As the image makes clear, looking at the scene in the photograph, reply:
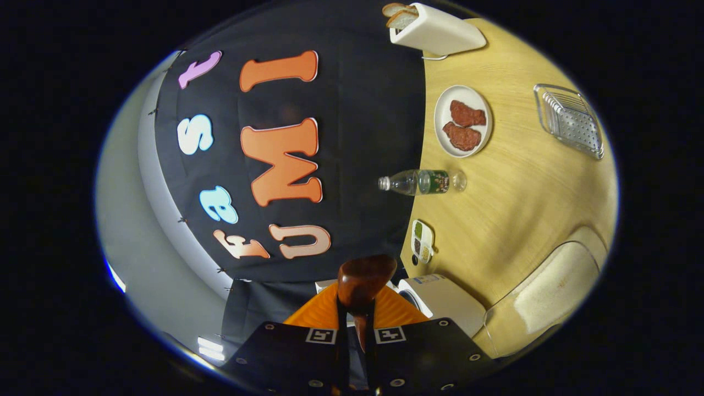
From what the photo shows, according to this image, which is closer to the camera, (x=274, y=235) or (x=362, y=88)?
(x=362, y=88)

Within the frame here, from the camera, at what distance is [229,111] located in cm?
47.2

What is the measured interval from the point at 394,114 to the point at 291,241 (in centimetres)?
84.4

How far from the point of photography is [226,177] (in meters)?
0.623

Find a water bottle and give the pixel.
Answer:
(421,181)

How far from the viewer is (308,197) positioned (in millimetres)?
717

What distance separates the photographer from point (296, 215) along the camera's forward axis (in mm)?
773

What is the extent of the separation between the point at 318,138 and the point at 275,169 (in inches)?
8.42

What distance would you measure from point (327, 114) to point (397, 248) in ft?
2.989

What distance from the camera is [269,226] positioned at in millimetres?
800

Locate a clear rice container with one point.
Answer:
(544, 291)

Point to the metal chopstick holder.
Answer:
(570, 120)

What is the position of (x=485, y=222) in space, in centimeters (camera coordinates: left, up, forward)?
(-30.7, -5.4, 32.1)

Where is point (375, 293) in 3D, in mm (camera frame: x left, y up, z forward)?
(-13, -61, 89)

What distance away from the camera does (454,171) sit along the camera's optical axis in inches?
15.03

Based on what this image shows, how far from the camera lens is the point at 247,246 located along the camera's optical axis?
885 mm

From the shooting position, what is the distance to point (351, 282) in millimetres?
82

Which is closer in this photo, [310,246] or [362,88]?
[362,88]

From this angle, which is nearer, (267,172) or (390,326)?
(390,326)

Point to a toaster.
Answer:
[434, 29]

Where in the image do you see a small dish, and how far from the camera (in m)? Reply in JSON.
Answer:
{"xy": [422, 241], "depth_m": 0.650}

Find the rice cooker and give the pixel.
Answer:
[439, 297]

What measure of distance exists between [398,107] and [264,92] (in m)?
0.507
